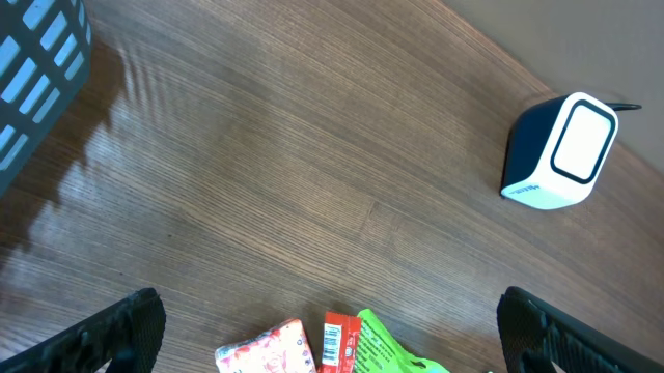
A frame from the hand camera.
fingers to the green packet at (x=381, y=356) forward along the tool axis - 14 cm.
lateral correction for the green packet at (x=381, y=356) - Right.
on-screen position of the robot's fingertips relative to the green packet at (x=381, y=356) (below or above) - Above.
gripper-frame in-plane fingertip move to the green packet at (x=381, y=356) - Right 4 cm and down 21 cm.
